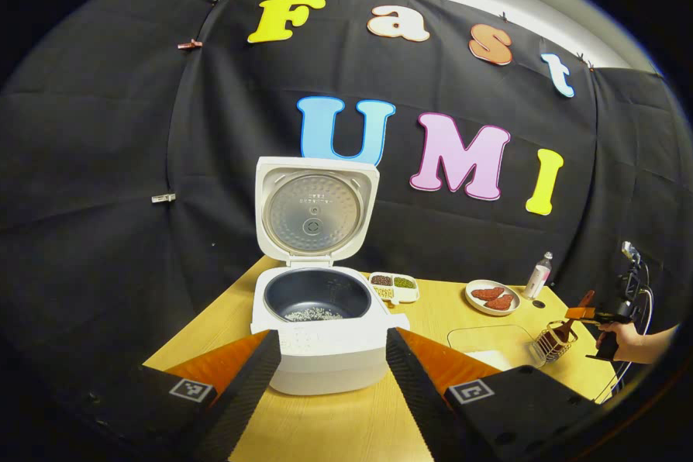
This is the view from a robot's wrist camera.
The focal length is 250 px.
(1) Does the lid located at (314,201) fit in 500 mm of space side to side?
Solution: Yes
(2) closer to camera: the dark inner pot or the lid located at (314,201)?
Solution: That would be the lid.
